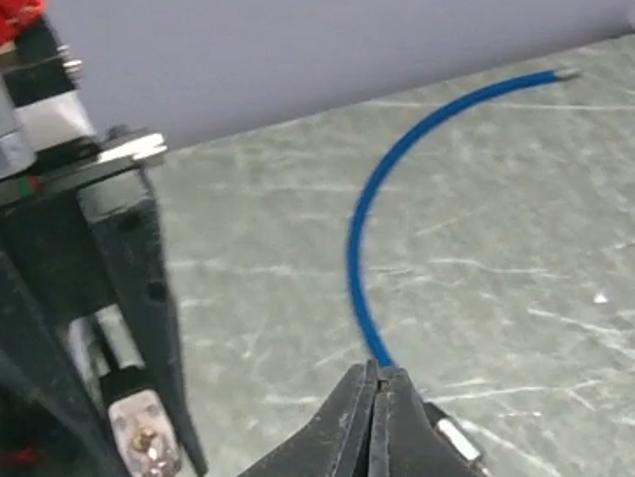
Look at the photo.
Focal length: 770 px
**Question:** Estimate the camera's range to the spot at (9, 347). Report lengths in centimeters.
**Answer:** 25.1

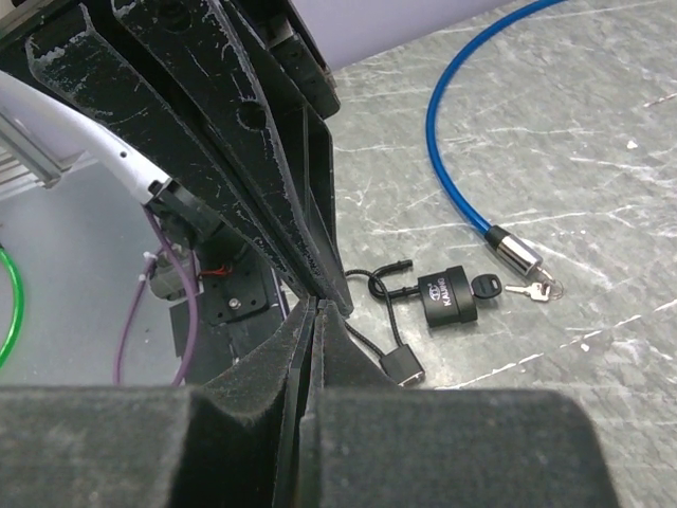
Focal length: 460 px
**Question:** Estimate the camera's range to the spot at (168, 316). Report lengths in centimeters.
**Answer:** 53.1

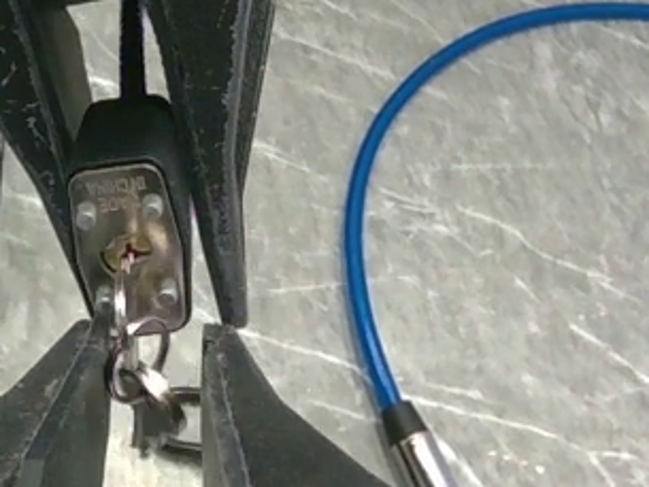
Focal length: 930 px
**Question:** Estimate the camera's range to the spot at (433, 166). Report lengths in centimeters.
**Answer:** 65.7

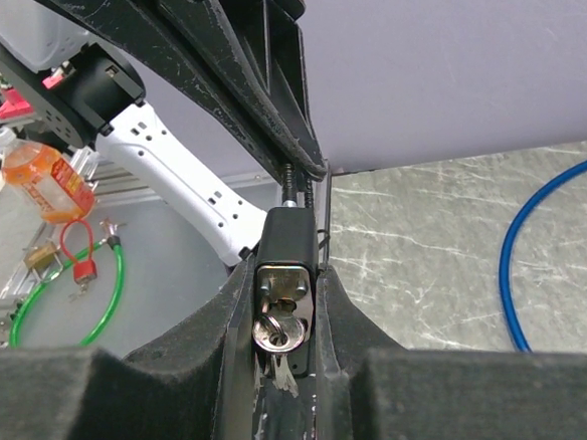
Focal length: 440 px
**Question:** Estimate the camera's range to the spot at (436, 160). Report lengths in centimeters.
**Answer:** 74.2

